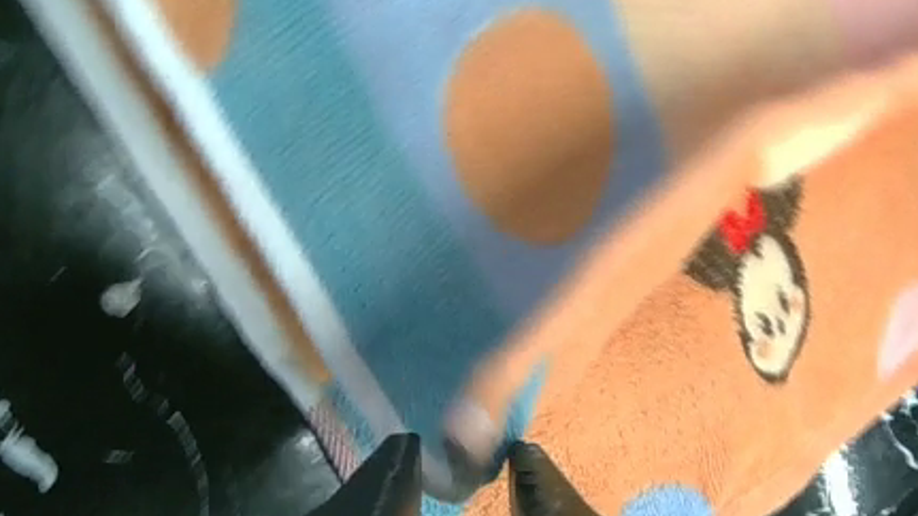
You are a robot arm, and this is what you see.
1. How far should I advance the hand so its fingertips are level with the towel near (593, 148)? Roughly is fine. Don't use digits.
seven centimetres
2. What side-to-side motion aligns the claw with the towel near (593, 148)? Roughly is fine. Don't use digits.
three centimetres to the right
